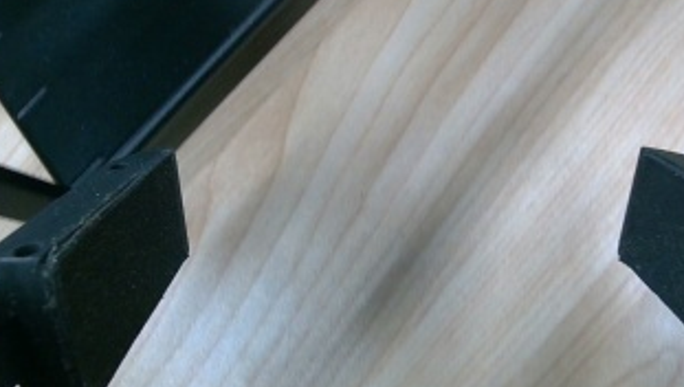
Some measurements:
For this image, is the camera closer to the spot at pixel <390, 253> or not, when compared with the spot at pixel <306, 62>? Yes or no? Yes
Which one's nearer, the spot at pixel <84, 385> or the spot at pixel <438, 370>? The spot at pixel <84, 385>
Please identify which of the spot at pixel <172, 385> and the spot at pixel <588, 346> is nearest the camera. The spot at pixel <588, 346>
